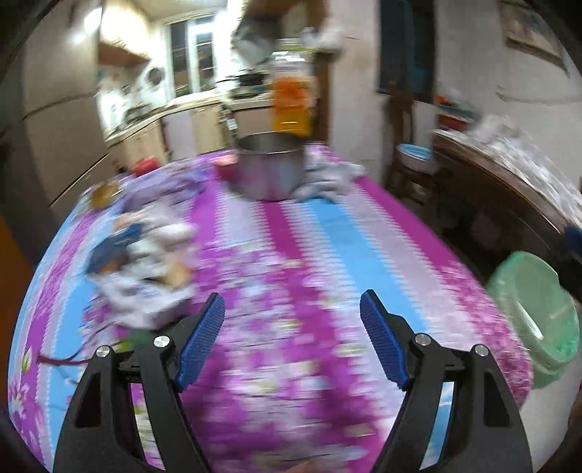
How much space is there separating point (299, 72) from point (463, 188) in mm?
813

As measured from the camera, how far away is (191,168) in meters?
0.385

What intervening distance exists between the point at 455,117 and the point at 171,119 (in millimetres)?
3070

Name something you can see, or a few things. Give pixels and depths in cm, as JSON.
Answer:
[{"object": "orange drink bottle", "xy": [291, 98], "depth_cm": 40.6}, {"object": "crumpled white-and-blue cloth", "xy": [327, 180], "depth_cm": 35.7}]

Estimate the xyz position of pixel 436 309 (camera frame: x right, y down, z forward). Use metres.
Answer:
(0.161, 0.077, 0.205)

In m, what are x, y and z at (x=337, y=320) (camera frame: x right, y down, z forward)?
(0.042, 0.077, 0.204)

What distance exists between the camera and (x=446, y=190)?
1001 mm

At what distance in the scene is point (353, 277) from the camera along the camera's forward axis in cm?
24.4

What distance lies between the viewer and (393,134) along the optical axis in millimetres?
1338

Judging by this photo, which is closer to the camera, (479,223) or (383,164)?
(479,223)

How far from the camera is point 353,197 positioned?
37.8cm

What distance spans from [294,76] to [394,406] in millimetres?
542

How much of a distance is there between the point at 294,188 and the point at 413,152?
1.253 metres

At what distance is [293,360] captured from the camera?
0.174 m

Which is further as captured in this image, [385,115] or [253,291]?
[385,115]

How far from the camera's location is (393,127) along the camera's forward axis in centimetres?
131.2

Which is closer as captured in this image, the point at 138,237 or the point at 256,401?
the point at 256,401

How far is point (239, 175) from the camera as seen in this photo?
1.176 feet
